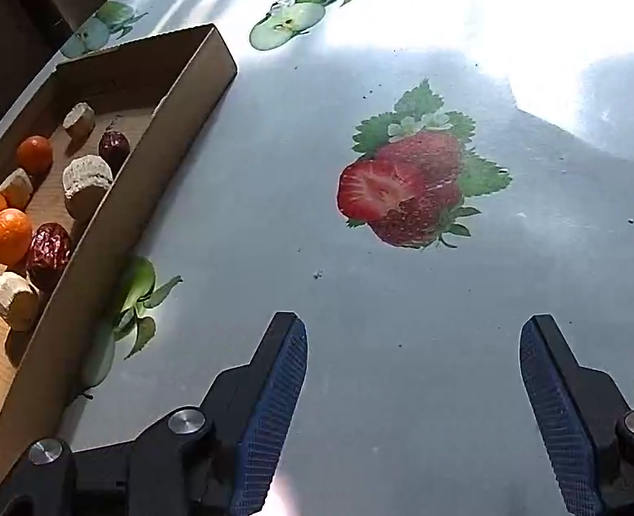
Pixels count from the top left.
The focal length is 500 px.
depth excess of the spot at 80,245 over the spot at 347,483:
6.3 cm
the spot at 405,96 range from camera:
23.7 cm
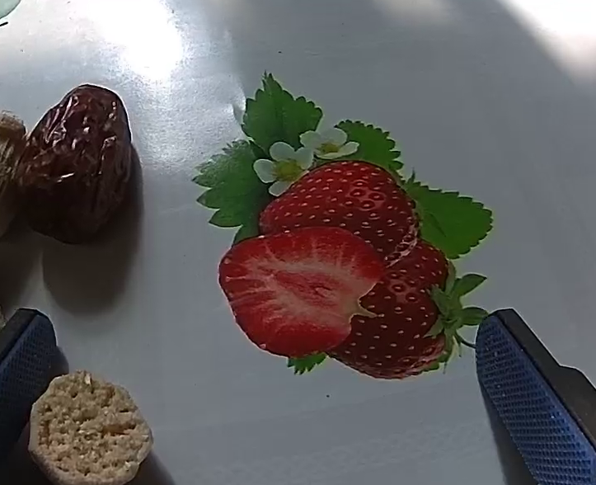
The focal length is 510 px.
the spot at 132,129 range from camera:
14.0 cm
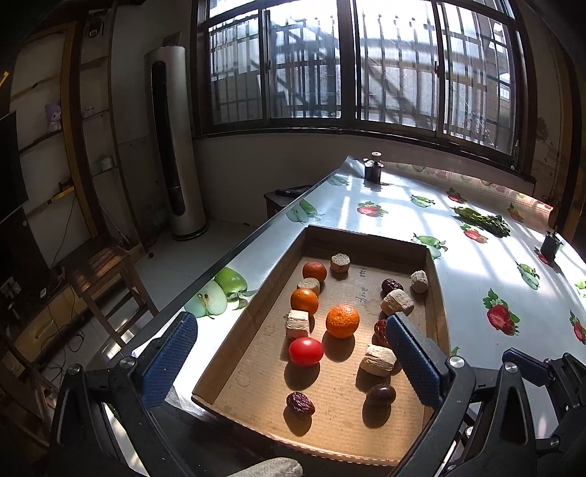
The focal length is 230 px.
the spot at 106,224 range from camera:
132.9 cm
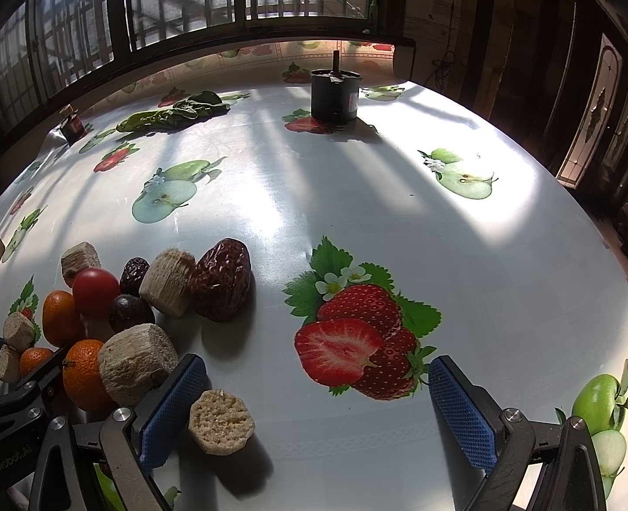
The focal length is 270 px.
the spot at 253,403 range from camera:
9.8 cm
